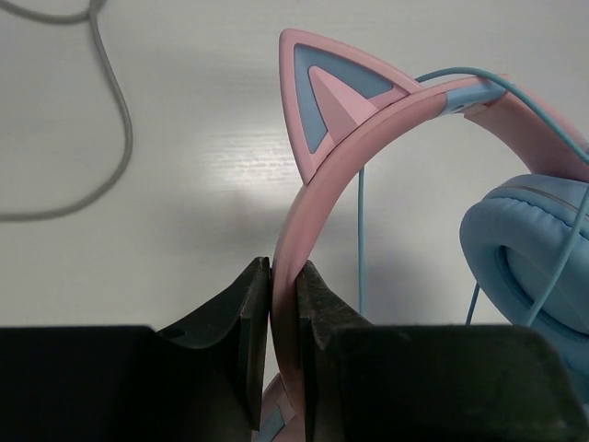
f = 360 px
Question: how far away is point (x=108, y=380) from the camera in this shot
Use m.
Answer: around 0.031 meters

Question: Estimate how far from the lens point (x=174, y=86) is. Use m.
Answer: around 0.225 meters

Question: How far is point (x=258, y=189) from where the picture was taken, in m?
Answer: around 0.234 meters

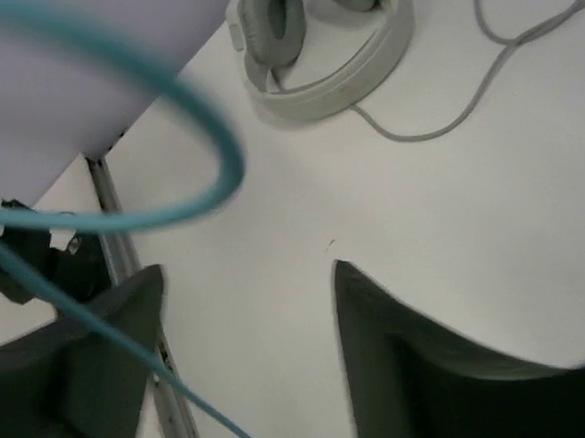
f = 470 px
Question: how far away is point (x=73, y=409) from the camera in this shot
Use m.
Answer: around 0.076 meters

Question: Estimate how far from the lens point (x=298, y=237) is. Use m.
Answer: around 0.416 meters

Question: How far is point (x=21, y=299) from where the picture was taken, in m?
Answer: around 0.491 meters

